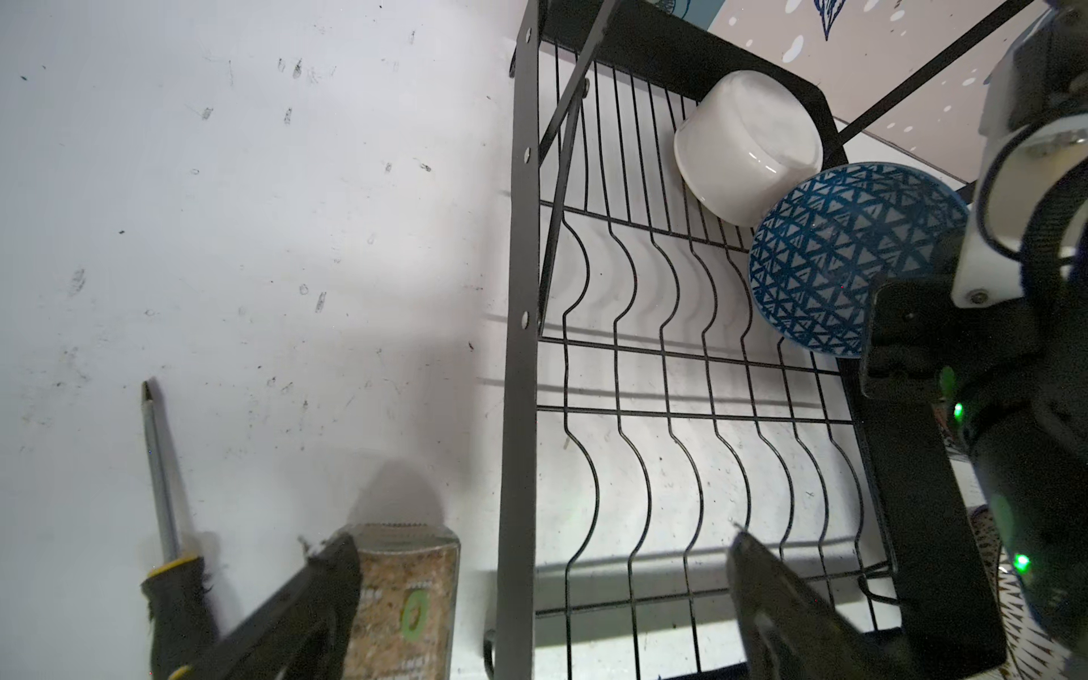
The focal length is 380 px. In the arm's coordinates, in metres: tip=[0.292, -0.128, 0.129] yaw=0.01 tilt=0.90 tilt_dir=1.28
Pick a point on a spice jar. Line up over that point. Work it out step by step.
Spice jar: pixel (406, 594)
Going straight down, the gripper lands at: (457, 522)
Offset right in the image ≈ -0.025 m
Offset up in the image ≈ -0.019 m
Image right, in the arm's axes = (cos(yaw), sin(yaw)) = (cos(0.01), sin(0.01)) = (1.000, 0.010)
Image up, in the arm's axes = (-sin(yaw), cos(yaw)) = (-0.010, 1.000)
Move = offset right × image right + offset up × image up = -0.025 × (1.000, 0.010) + (-0.019) × (-0.010, 1.000) = (-0.025, -0.019) m
Goal = tip + move = (0.292, -0.128) + (-0.025, -0.019) = (0.267, -0.147) m
Distance to move = √((-0.025)² + (-0.019)²) = 0.031 m
Lined up to begin with (within 0.02 m)? 0.031 ≥ 0.02, so no
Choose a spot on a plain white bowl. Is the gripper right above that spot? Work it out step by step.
Plain white bowl: pixel (744, 145)
Going straight down, the gripper lands at: (457, 522)
Offset right in the image ≈ 0.169 m
Offset up in the image ≈ 0.223 m
Image right, in the arm's axes = (cos(yaw), sin(yaw)) = (cos(0.01), sin(0.01)) = (1.000, 0.010)
Image up, in the arm's axes = (-sin(yaw), cos(yaw)) = (-0.010, 1.000)
Move = offset right × image right + offset up × image up = 0.169 × (1.000, 0.010) + 0.223 × (-0.010, 1.000) = (0.167, 0.225) m
Goal = tip + move = (0.292, -0.128) + (0.167, 0.225) = (0.459, 0.097) m
Distance to move = √(0.167² + 0.225²) = 0.280 m
Lined up (within 0.02 m)? 0.280 ≥ 0.02, so no
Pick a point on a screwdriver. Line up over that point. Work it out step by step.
Screwdriver: pixel (159, 471)
Going straight down, the gripper lands at: (457, 522)
Offset right in the image ≈ -0.127 m
Offset up in the image ≈ 0.022 m
Image right, in the arm's axes = (cos(yaw), sin(yaw)) = (cos(0.01), sin(0.01)) = (1.000, 0.010)
Image up, in the arm's axes = (-sin(yaw), cos(yaw)) = (-0.010, 1.000)
Move = offset right × image right + offset up × image up = -0.127 × (1.000, 0.010) + 0.022 × (-0.010, 1.000) = (-0.127, 0.021) m
Goal = tip + move = (0.292, -0.128) + (-0.127, 0.021) = (0.165, -0.107) m
Distance to move = √((-0.127)² + 0.021²) = 0.129 m
Lined up to begin with (within 0.02 m)? 0.129 ≥ 0.02, so no
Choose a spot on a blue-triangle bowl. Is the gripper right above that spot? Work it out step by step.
Blue-triangle bowl: pixel (842, 259)
Going straight down, the gripper lands at: (457, 522)
Offset right in the image ≈ 0.216 m
Offset up in the image ≈ 0.140 m
Image right, in the arm's axes = (cos(yaw), sin(yaw)) = (cos(0.01), sin(0.01)) = (1.000, 0.010)
Image up, in the arm's axes = (-sin(yaw), cos(yaw)) = (-0.010, 1.000)
Move = offset right × image right + offset up × image up = 0.216 × (1.000, 0.010) + 0.140 × (-0.010, 1.000) = (0.215, 0.142) m
Goal = tip + move = (0.292, -0.128) + (0.215, 0.142) = (0.507, 0.014) m
Distance to move = √(0.215² + 0.142²) = 0.258 m
Lined up (within 0.02 m)? 0.258 ≥ 0.02, so no
